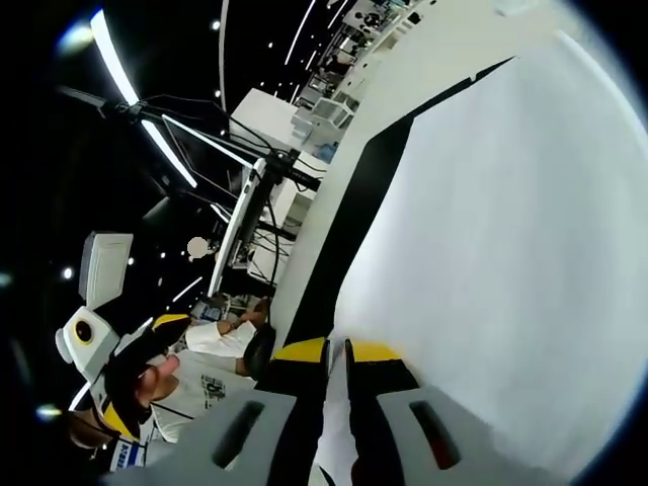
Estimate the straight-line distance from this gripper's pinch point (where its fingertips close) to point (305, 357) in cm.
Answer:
4.7

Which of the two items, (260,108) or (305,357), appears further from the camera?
(260,108)

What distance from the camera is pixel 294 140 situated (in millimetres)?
3699

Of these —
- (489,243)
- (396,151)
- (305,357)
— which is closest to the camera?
(489,243)

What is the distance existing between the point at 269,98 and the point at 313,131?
1.592 m

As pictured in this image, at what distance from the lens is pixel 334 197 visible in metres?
0.276

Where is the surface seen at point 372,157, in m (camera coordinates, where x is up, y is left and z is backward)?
(0.096, -0.042, -0.211)

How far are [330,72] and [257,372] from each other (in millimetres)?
5206

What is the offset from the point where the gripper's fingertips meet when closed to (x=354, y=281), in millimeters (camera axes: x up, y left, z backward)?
(39, -10, -14)

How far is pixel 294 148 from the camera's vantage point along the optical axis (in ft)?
12.225

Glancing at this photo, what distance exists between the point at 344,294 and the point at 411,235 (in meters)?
0.064

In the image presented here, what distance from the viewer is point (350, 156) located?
29.5 centimetres

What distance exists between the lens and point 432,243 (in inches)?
3.53

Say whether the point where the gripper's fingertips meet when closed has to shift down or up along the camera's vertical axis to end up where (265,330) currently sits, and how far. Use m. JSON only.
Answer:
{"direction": "down", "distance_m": 0.066}

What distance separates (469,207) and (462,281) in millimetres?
33

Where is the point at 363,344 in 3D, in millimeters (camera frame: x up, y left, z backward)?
(-48, -15, -97)

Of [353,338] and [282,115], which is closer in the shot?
[353,338]

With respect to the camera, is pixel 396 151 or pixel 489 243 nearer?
pixel 489 243

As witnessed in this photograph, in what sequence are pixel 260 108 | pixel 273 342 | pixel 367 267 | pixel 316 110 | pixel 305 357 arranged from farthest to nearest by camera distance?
pixel 260 108, pixel 316 110, pixel 273 342, pixel 367 267, pixel 305 357

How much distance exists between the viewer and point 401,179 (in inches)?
5.46

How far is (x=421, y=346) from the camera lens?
0.232 ft

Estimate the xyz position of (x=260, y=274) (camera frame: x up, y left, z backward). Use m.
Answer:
(-0.237, 0.621, -1.757)

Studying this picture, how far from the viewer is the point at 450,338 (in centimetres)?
6.1

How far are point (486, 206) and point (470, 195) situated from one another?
1.1 centimetres

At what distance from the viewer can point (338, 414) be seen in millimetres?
88

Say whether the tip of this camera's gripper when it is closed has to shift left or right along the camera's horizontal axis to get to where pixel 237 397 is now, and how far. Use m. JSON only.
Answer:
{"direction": "left", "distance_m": 0.034}

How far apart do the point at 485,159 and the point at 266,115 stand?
4.601m
